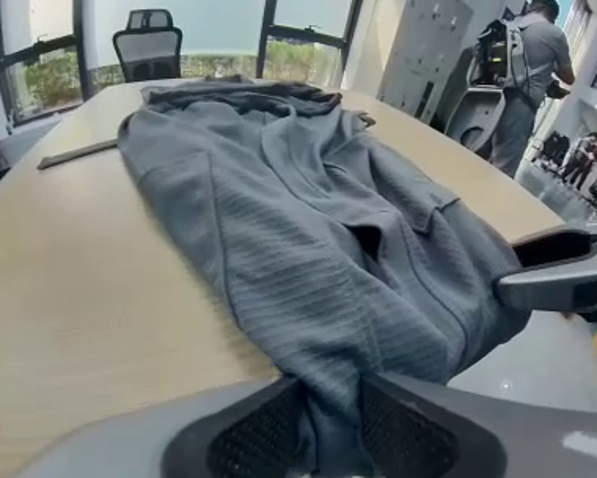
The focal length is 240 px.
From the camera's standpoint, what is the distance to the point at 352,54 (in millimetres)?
2132

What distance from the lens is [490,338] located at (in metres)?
0.13

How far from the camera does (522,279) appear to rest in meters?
0.12

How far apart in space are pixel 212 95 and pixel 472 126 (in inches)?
56.76

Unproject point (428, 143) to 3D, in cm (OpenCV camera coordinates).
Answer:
(29.5, -22.7, 48.6)

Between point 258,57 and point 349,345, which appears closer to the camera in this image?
point 349,345

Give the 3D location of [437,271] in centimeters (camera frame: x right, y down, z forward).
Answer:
(10.3, 2.3, 15.6)

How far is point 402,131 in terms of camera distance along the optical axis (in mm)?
522

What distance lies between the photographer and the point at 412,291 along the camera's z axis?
14.0 centimetres

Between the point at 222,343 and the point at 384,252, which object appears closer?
the point at 222,343

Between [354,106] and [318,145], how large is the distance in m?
0.48

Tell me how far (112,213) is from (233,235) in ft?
0.43

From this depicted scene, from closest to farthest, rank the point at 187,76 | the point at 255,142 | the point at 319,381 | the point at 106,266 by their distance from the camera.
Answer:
the point at 319,381
the point at 106,266
the point at 255,142
the point at 187,76

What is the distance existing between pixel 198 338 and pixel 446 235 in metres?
0.19

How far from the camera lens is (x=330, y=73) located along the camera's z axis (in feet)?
7.85

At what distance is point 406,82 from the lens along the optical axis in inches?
74.94

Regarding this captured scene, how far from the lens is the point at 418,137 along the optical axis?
51.3 cm

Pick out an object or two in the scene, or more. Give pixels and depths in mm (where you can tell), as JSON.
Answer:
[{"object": "office chair", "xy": [150, 38]}, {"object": "cloth", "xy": [324, 227], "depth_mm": 133}]
